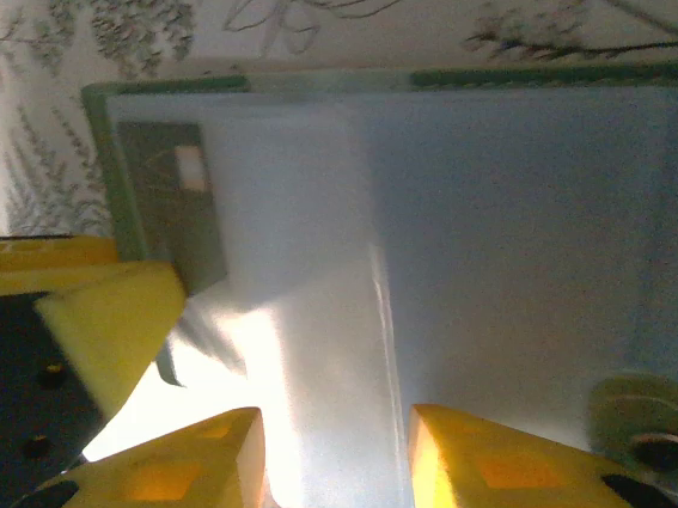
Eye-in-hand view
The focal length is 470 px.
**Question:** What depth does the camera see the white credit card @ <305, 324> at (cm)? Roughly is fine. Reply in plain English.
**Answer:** Maybe 11 centimeters.

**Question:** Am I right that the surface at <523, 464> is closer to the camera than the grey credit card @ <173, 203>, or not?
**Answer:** yes

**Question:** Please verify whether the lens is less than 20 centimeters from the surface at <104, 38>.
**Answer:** yes

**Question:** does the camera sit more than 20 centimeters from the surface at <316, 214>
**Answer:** no

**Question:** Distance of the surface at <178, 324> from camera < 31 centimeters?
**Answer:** yes

